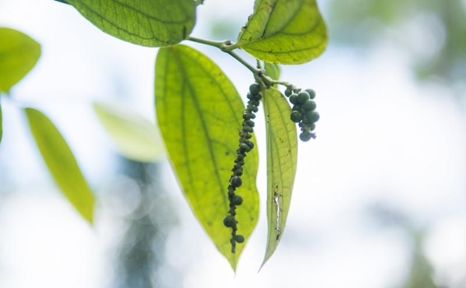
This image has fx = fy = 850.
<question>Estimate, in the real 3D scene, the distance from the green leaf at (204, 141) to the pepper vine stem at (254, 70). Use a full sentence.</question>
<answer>distance from the green leaf at (204, 141) to the pepper vine stem at (254, 70) is roughly 6.4 cm</answer>
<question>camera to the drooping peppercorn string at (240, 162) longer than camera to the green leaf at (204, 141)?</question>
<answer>No</answer>
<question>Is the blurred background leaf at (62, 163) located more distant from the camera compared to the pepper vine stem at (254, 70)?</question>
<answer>Yes</answer>
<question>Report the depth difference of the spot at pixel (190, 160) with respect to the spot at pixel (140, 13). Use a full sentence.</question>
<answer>The additional distance from the camera to the spot at pixel (190, 160), beyond the spot at pixel (140, 13), is 8.1 cm.</answer>
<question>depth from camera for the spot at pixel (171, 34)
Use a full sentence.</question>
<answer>The spot at pixel (171, 34) lies at roughly 41.8 cm from the camera.</answer>
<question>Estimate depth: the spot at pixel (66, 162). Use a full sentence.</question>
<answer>The camera sees the spot at pixel (66, 162) at a depth of 56.6 cm.</answer>
